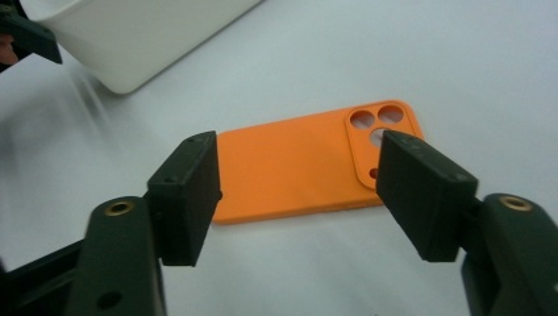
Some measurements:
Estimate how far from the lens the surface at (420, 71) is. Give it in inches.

The surface at (420, 71) sits about 8.9 inches away.

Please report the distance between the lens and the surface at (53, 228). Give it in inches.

Looks like 9.2 inches.

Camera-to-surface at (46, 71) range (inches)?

14.7 inches or so.

